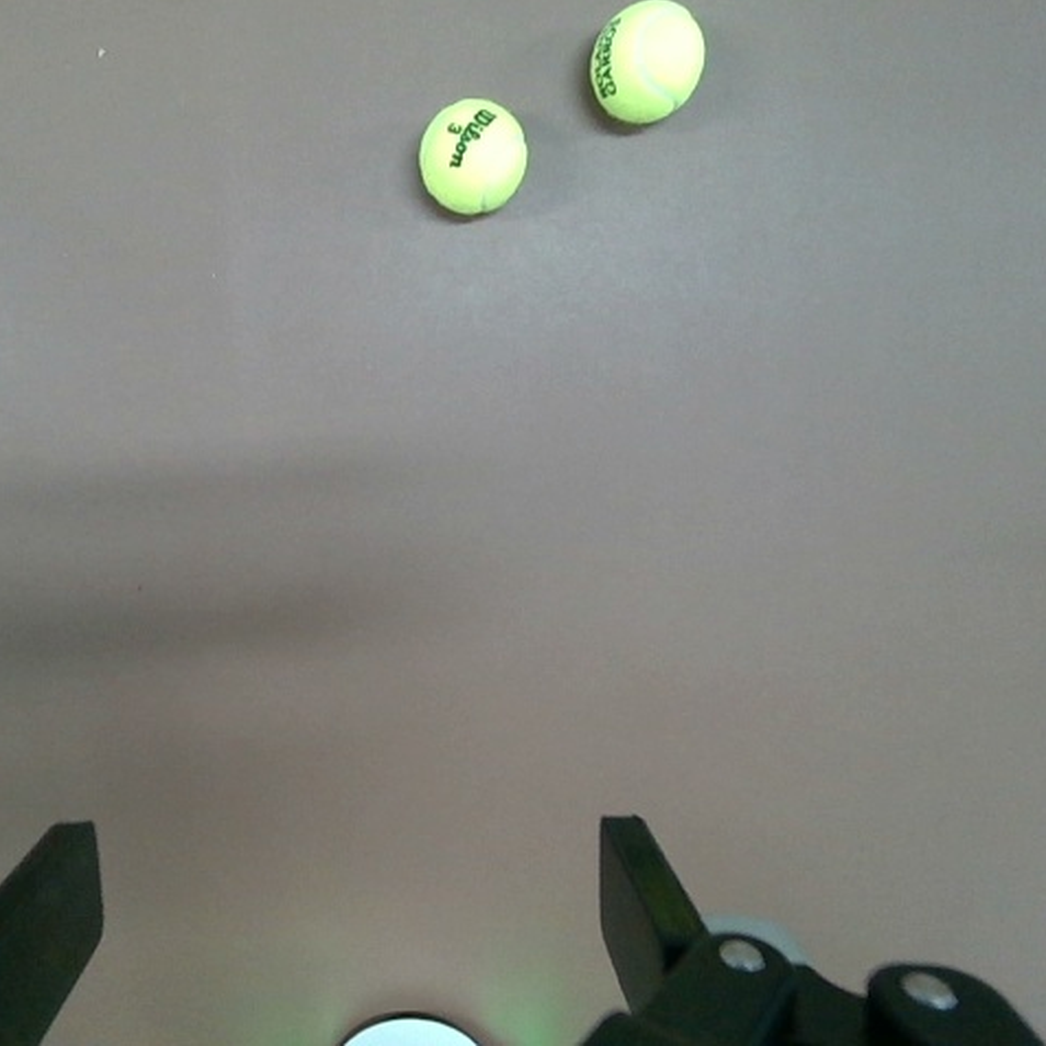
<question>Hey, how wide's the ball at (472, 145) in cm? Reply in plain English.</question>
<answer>6.8 cm or so.</answer>
